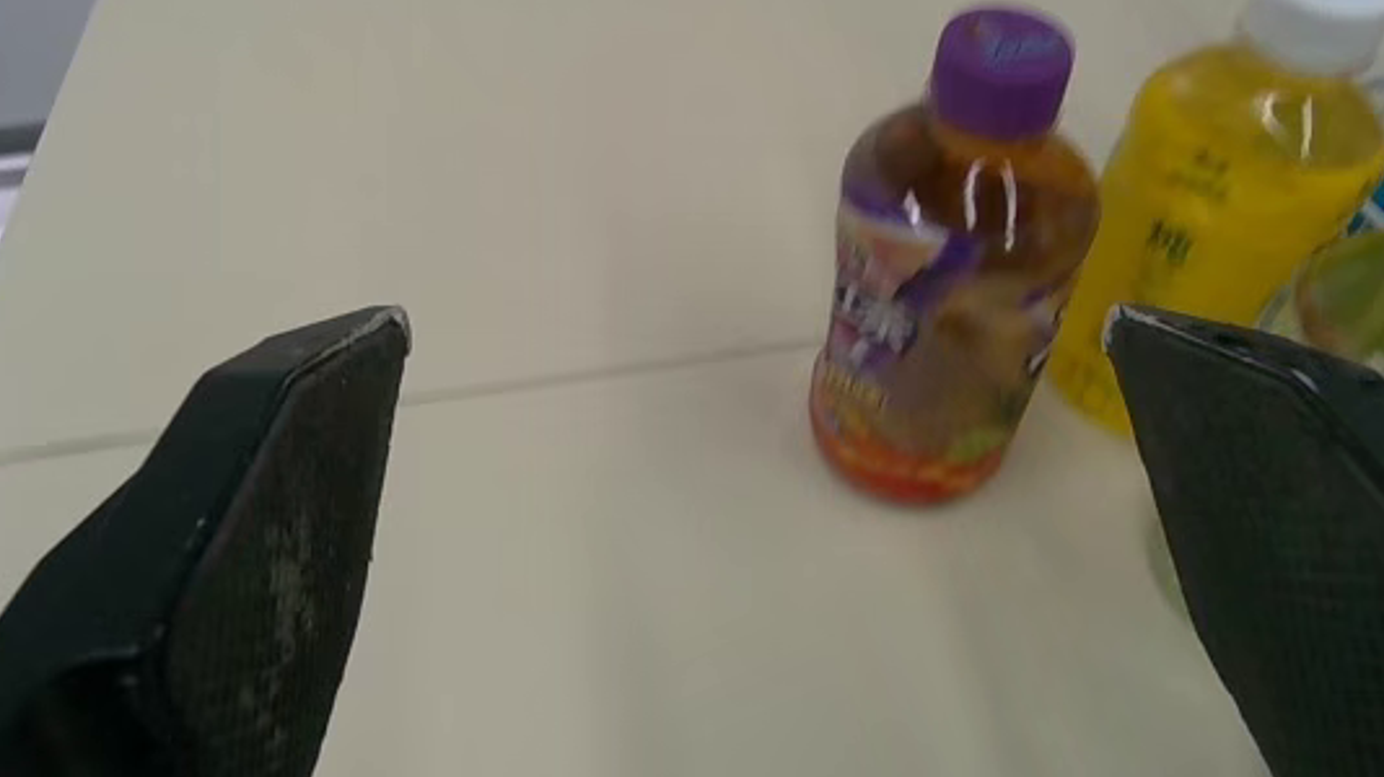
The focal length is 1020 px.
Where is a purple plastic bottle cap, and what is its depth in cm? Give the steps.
Position in the image: (999, 81)
Edge pixels: (937, 58), (1066, 86)
Span in pixels = sqrt((1066 - 937)**2 + (86 - 58)**2) = 132 px
Real span ~ 2.9 cm
Distance from the camera = focal length * real span / span in pixels = 1020 * 2.9 / 132 = 22.4 cm
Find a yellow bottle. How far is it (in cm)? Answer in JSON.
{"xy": [1253, 146], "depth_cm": 25.0}
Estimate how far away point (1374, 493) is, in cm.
6.5
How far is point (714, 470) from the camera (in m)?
0.328
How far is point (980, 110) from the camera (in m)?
0.223
